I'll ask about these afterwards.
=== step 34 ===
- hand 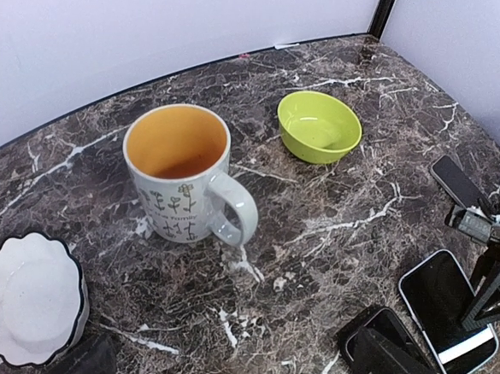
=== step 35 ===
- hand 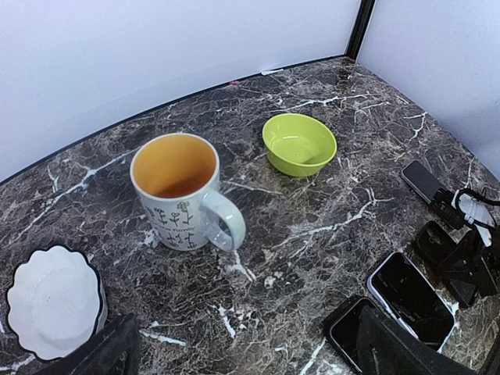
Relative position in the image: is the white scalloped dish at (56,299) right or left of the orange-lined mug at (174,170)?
left
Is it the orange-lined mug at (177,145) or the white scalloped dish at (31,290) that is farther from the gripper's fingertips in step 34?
white scalloped dish
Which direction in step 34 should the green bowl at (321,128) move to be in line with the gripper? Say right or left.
left
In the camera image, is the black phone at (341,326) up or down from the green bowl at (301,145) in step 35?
down
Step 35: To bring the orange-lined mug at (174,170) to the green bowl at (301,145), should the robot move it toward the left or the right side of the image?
right
